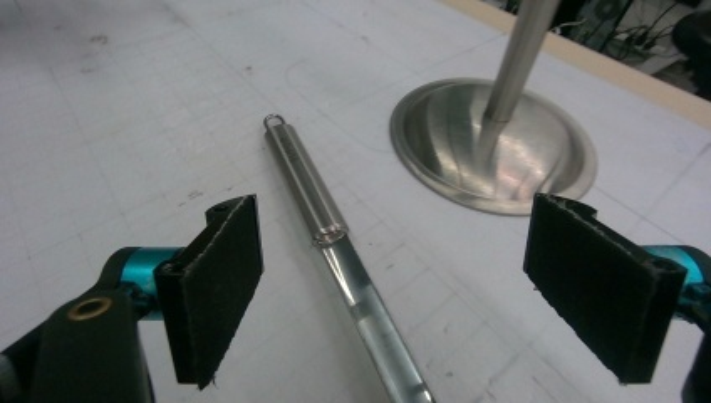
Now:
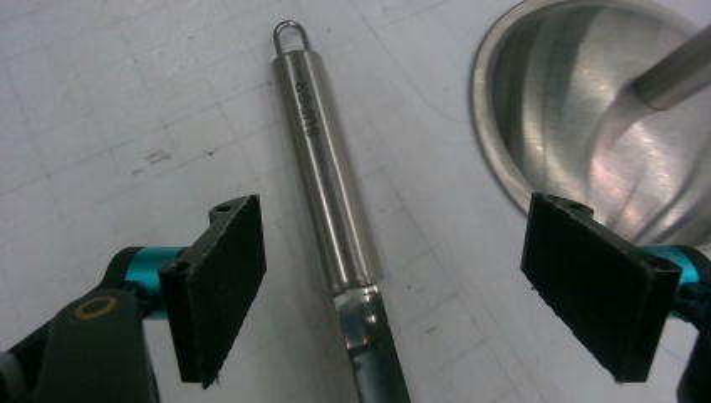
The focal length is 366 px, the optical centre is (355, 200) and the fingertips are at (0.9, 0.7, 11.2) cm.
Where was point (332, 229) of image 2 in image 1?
[310, 204]
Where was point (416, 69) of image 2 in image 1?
[354, 129]
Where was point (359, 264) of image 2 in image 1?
[330, 219]
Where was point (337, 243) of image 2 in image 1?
[314, 211]
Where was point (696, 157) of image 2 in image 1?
[546, 149]
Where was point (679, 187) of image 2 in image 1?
[548, 172]
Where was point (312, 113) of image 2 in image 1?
[291, 151]
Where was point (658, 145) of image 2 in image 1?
[522, 148]
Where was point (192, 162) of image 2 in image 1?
[217, 194]
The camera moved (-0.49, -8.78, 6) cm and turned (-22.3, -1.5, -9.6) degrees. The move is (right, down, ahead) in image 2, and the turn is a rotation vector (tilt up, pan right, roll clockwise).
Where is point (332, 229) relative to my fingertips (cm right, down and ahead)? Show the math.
Match in image 1: (310, 204)
Lens distortion: small
With the camera's turn undone = (310, 204) rotated by (22.3, 1.5, 9.6) degrees = (329, 48)
Disparity in y = 48 - 229 = -181 px
Pixels from centre = 48 - 200 = -152 px
Depth = (focal length * move down - pixels from centre * move ahead) / disparity = (366 * (-8.78) - (-152) * 6) / (-181) = (-3213.48 - (-912)) / (-181) = -2301.48 / (-181) = 12.7 cm
Right of the camera = (x - centre x) * depth / focal length = (332 - 355) * 12.7 / 366 = -0.8 cm
Down from the camera = (y - centre y) * depth / focal length = (229 - 200) * 12.7 / 366 = 1.0 cm
Offset = (right, down, depth) - fingertips = (-0.8, 1.0, 12.7) - (0.9, 0.7, 11.2) = (-1.7, 0.3, 1.5) cm
Between the fingers? maybe
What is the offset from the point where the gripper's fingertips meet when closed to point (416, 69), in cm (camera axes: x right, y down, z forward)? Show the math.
Match in image 1: (354, 129)
Lens distortion: small
With the camera's turn undone = (354, 129) rotated by (22.3, 1.5, 9.6) degrees = (392, -38)
Disparity in y = -38 - 69 = -107 px
Pixels from centre = -38 - 200 = -238 px
Depth = (focal length * move down - pixels from centre * move ahead) / disparity = (366 * (-8.78) - (-238) * 6) / (-107) = (-3213.48 - (-1428)) / (-107) = -1785.48 / (-107) = 16.7 cm
Right of the camera = (x - centre x) * depth / focal length = (416 - 355) * 16.7 / 366 = 2.8 cm
Down from the camera = (y - centre y) * depth / focal length = (69 - 200) * 16.7 / 366 = -6.0 cm
Offset = (right, down, depth) - fingertips = (2.8, -6.0, 16.7) - (0.9, 0.7, 11.2) = (1.9, -6.7, 5.5) cm
Between the fingers? no
